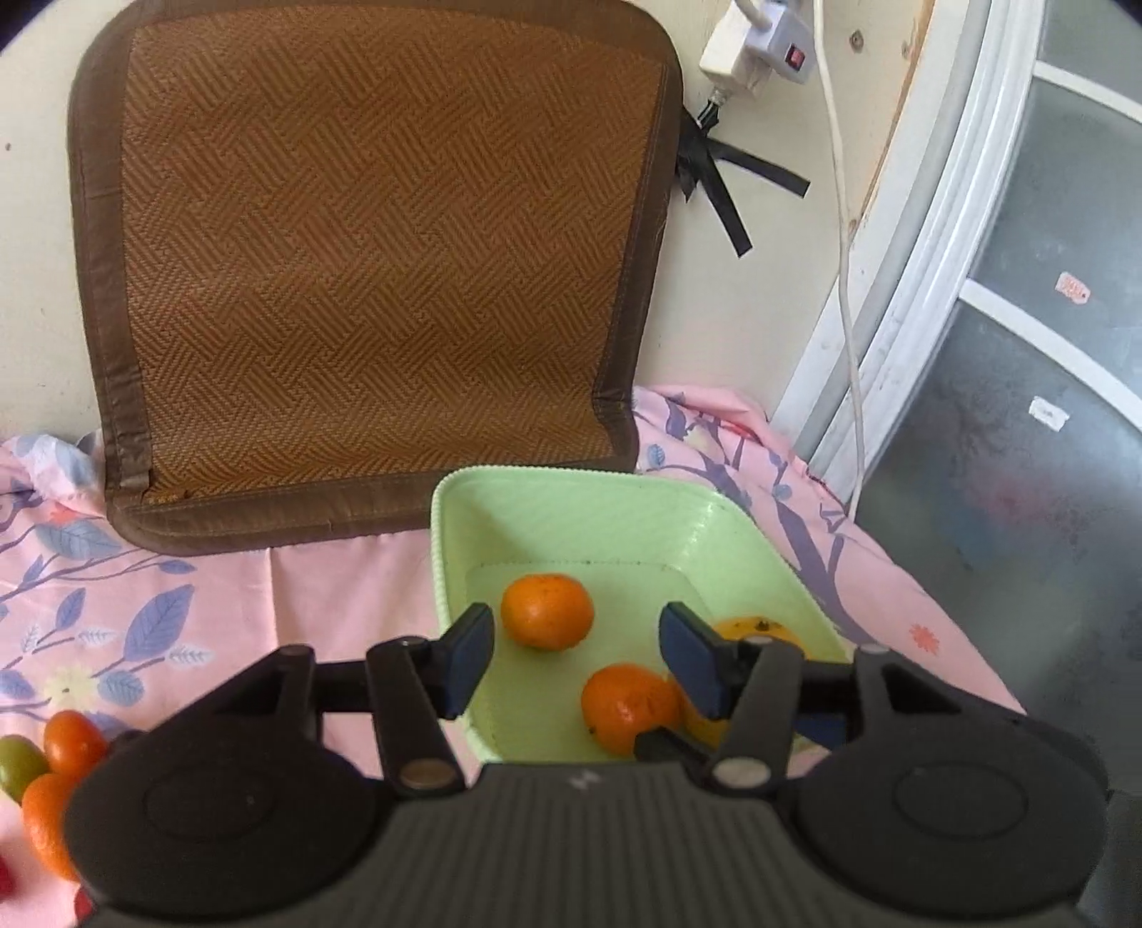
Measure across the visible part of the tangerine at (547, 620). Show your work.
Real size ≈ 3.3 cm
Opposite edges: (547, 573), (547, 649)
Size in pixels = 649 - 573 = 76 px
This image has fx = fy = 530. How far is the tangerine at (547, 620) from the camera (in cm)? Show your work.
Depth = focal length * real size / size in pixels = 530 * 3.3 / 76 = 23.0 cm
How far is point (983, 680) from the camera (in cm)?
29.6
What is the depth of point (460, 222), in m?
0.277
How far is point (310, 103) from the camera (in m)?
0.192
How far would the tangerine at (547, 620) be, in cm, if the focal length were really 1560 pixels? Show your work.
Depth = focal length * real size / size in pixels = 1560 * 3.3 / 76 = 67.7 cm
